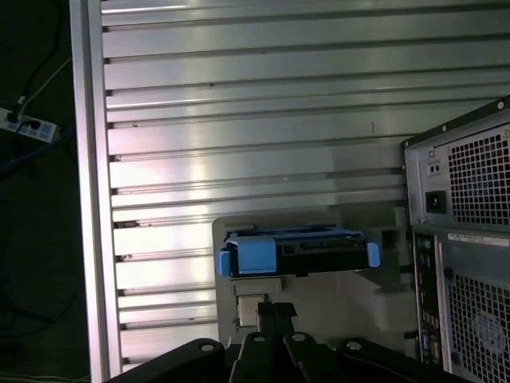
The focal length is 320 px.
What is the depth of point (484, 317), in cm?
26.4
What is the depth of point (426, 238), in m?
0.342
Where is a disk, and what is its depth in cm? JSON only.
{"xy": [300, 250], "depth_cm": 22.3}
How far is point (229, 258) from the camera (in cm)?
21.4
